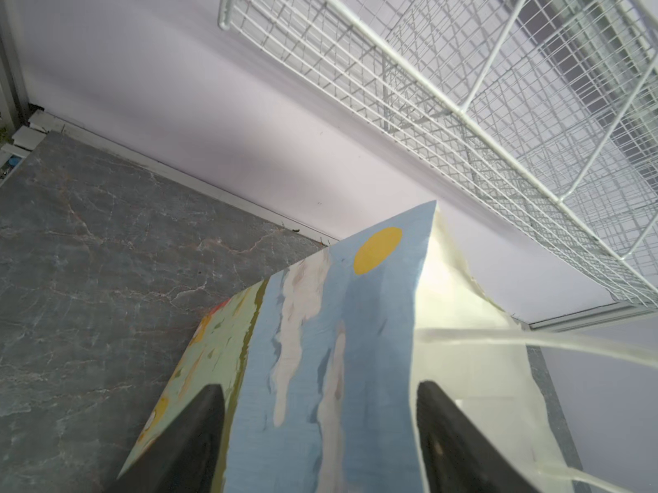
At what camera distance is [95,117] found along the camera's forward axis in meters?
0.329

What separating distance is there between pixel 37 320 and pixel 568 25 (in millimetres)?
519

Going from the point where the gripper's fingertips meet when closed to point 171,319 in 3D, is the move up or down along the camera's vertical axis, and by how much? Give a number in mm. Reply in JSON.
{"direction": "down", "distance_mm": 26}

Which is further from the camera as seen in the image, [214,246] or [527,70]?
[214,246]

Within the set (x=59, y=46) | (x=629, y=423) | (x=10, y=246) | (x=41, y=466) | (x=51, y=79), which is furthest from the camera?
(x=629, y=423)

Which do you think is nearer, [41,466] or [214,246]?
[41,466]

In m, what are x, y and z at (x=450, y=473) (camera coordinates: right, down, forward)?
(0.032, 0.056, 0.075)

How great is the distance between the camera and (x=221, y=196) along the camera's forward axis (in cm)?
40.1

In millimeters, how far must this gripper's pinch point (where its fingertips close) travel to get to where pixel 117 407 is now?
257

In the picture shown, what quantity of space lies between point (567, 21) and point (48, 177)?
0.514 meters

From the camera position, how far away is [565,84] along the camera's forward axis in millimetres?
290

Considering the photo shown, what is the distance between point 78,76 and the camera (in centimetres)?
29.3

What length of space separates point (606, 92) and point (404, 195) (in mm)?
229

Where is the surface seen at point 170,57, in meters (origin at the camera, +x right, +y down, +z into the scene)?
(-0.166, -0.185, 0.279)

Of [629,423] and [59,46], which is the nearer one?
[59,46]

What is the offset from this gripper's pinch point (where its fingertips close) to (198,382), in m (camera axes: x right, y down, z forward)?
(-0.090, 0.043, 0.105)

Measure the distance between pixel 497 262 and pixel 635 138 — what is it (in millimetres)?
300

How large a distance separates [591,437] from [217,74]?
3.315ft

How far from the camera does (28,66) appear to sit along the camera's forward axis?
28.5 cm

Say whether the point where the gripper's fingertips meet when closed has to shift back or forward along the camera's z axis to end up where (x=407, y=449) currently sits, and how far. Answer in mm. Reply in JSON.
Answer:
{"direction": "back", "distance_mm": 20}

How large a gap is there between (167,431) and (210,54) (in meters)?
0.321

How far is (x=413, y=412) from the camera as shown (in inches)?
3.07

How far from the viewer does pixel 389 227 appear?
12.8 cm

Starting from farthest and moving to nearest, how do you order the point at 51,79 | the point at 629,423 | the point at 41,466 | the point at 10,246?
the point at 629,423, the point at 51,79, the point at 10,246, the point at 41,466

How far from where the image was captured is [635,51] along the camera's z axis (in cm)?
25.0

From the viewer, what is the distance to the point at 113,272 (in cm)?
28.6

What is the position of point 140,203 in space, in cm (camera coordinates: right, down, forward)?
(-23.5, -5.0, 33.1)
